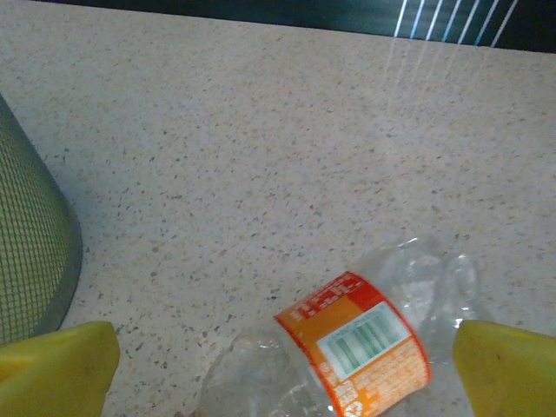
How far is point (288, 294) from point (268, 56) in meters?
0.272

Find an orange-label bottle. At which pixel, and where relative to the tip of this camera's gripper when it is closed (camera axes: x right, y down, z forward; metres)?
(365, 339), offset (0.031, 0.014, 0.036)

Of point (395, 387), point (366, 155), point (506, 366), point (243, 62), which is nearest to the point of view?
point (506, 366)

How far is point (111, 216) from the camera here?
232 mm

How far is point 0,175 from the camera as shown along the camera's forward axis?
0.147 m

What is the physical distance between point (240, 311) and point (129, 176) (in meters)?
0.137

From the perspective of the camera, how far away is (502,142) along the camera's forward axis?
0.287 meters

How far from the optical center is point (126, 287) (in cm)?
20.1

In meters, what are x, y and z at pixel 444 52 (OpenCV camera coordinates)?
(0.185, -0.179, 0.378)

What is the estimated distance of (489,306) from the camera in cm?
19.8

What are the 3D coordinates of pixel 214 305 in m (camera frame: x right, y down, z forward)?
(-0.037, 0.054, 0.195)

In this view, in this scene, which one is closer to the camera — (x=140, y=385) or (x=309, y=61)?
(x=140, y=385)

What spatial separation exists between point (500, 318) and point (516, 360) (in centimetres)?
14.8

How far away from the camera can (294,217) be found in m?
0.234

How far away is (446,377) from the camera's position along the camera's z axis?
6.83 inches

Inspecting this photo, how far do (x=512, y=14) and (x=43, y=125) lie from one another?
47.8cm

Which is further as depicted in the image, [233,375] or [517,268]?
[517,268]

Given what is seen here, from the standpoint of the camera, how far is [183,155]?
0.269 meters
